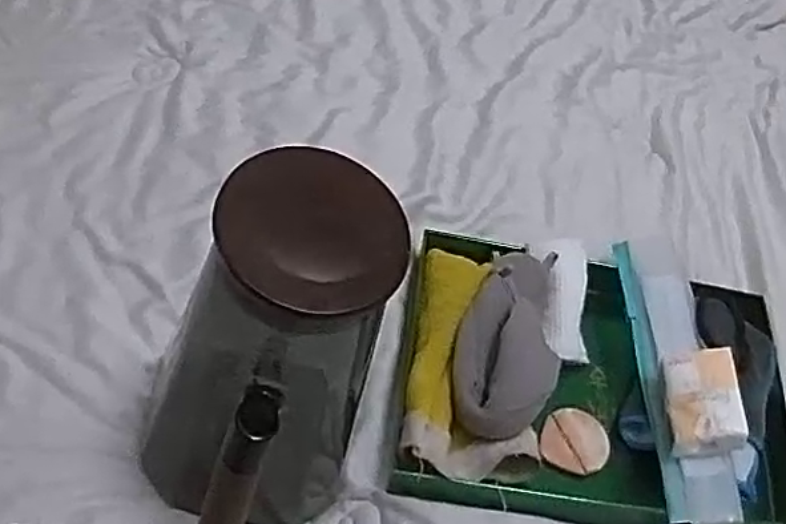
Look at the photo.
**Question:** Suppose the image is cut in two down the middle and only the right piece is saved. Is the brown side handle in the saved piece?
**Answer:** No

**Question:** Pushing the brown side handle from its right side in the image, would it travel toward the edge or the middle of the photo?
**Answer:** The edge

